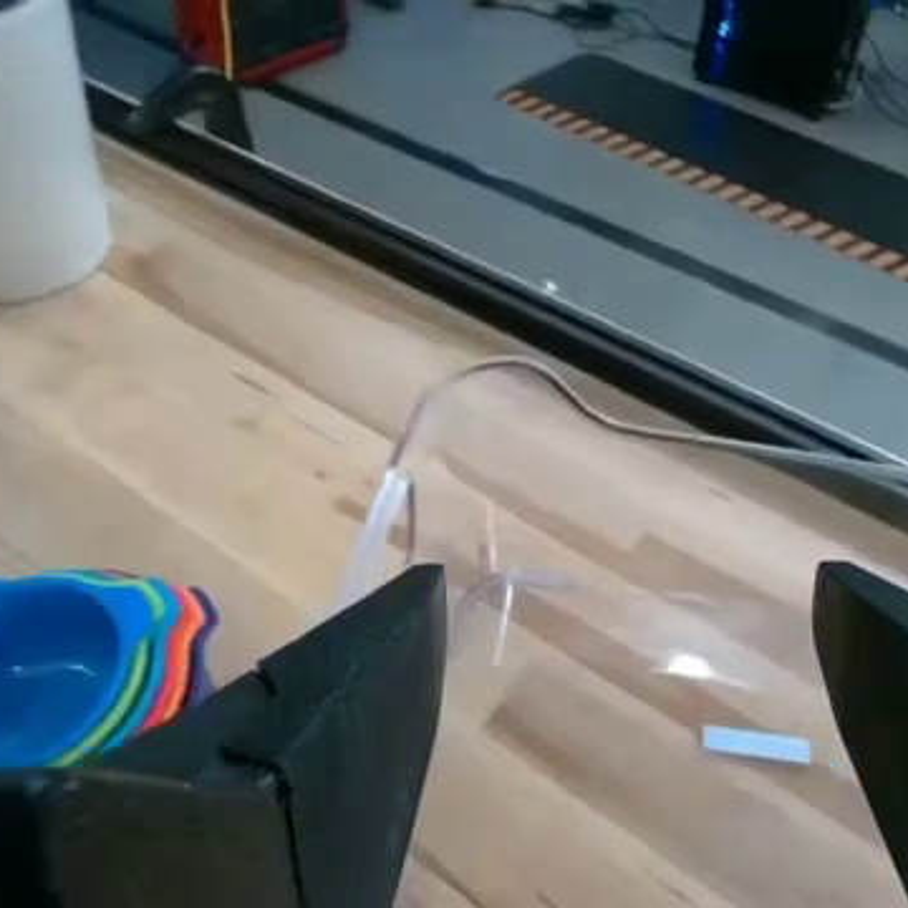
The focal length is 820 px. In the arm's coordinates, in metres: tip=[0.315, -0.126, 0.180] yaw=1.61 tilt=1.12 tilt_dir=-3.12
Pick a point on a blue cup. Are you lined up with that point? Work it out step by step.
Blue cup: pixel (6, 682)
Where the gripper would land if it went straight down: below the picture
Gap right in the picture ~ -0.170 m
Gap up in the picture ~ 0.053 m
Picture right, in the arm's axes = (cos(yaw), sin(yaw)) = (cos(1.61), sin(1.61)) = (-0.039, 0.999)
Picture up, in the arm's axes = (-sin(yaw), cos(yaw)) = (-0.999, -0.039)
Move = gap right * picture right + gap up * picture up = -0.170 * (-0.039, 0.999) + 0.053 * (-0.999, -0.039) = (-0.046, -0.172) m
Target = tip + move = (0.315, -0.126) + (-0.046, -0.172) = (0.269, -0.298) m
Length of the move = sqrt((-0.046)**2 + (-0.172)**2) = 0.178 m
Lined up (within 0.02 m)? 0.178 >= 0.02, so no
